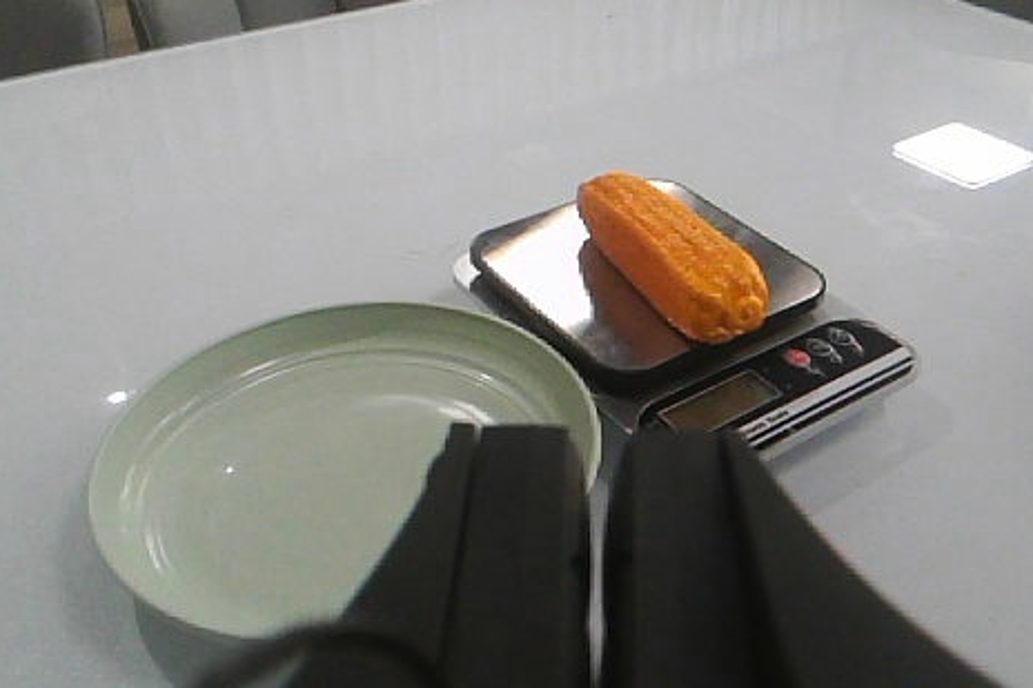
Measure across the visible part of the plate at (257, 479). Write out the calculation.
Real size ≈ 19.4 cm
Edges: (110, 564), (540, 343)
Apparent size = √((540 − 110)² + (564 − 343)²) = 483 px
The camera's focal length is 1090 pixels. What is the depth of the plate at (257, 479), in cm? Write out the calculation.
Distance from the camera = focal length × real size / apparent size = 1090 × 19.4 / 483 = 43.8 cm
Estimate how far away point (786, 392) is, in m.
0.482
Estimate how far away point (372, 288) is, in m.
0.589
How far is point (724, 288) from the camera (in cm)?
46.6
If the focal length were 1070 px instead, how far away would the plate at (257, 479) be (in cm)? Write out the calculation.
Distance from the camera = focal length × real size / apparent size = 1070 × 19.4 / 483 = 43.0 cm
